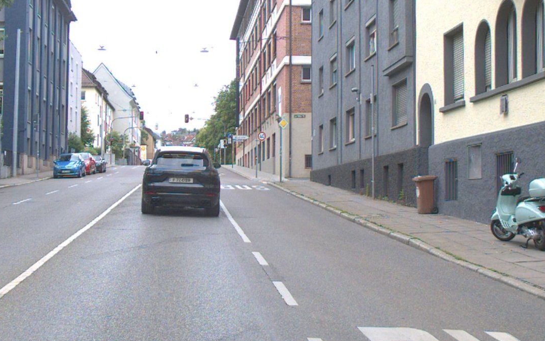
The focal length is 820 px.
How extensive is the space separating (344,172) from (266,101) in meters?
36.4

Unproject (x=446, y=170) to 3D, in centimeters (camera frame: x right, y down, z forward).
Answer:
(428, -1, 2066)

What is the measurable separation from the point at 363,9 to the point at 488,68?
12.4m

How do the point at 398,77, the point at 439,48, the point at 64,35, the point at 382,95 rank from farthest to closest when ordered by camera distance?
1. the point at 64,35
2. the point at 382,95
3. the point at 398,77
4. the point at 439,48

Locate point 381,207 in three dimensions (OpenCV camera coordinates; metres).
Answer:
(3.08, 0.99, 23.62)

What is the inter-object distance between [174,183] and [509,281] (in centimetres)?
991

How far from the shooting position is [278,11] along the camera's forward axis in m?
58.8

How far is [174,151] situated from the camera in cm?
1988

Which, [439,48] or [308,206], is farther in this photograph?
[308,206]

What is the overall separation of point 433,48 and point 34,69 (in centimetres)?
3855

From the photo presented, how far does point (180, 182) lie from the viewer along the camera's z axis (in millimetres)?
19357

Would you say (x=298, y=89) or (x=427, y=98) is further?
(x=298, y=89)

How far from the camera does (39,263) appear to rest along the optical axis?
10.9 m

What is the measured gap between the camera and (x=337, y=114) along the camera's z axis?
35.4 metres

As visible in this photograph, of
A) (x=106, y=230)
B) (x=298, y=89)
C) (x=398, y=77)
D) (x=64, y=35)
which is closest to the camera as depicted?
(x=106, y=230)

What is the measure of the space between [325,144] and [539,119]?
23.1 m

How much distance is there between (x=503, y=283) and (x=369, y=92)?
1909 cm

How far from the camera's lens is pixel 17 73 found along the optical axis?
158 feet

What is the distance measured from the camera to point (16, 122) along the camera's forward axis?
48.1 meters

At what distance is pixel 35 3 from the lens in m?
54.6

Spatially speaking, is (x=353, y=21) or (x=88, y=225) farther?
(x=353, y=21)

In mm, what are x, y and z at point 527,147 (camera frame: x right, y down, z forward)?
(4793, -416, 15884)

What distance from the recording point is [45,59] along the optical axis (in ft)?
198
